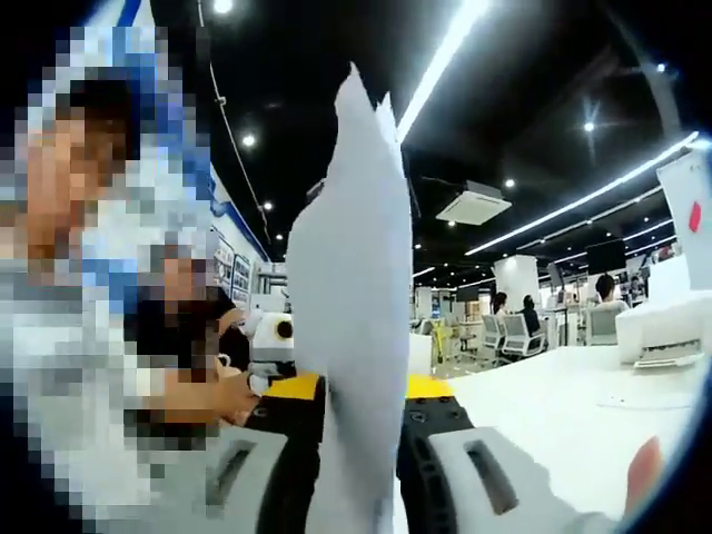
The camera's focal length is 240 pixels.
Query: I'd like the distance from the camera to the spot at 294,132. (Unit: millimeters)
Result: 2324 millimeters
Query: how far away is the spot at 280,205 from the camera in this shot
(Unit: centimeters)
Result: 381.8 centimeters
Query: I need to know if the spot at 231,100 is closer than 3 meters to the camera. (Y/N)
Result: Y
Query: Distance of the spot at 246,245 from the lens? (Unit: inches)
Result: 151.0 inches
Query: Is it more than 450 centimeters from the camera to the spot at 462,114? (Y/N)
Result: N
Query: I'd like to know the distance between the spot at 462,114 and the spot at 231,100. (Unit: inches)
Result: 96.1 inches
